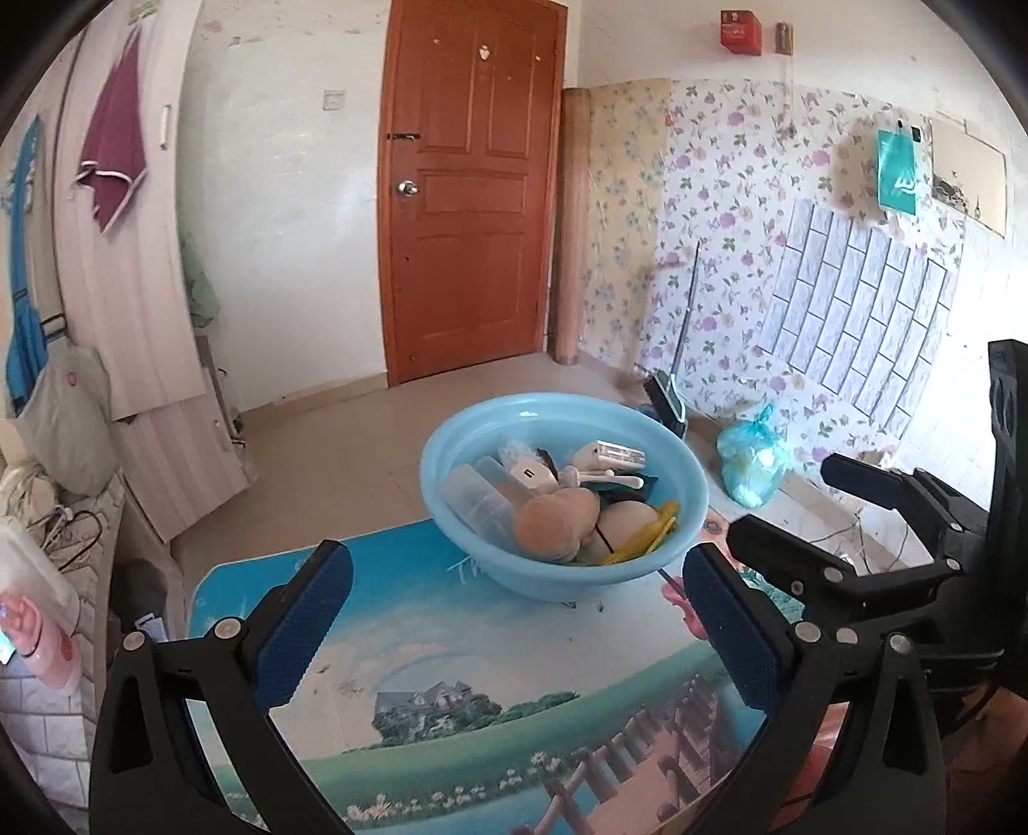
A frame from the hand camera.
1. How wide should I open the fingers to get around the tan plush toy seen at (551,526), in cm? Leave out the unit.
4.7
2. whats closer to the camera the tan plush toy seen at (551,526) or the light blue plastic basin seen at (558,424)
tan plush toy
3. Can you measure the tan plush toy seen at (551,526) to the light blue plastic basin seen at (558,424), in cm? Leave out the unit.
20.6
